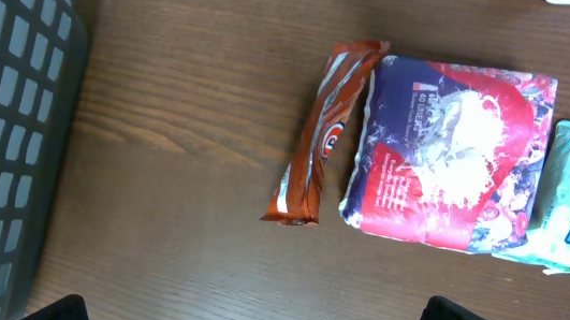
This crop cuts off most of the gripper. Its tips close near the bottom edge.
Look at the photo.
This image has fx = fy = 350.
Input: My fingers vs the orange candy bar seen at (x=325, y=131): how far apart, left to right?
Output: 0.06 meters right
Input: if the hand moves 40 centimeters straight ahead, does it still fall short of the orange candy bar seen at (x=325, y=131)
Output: no
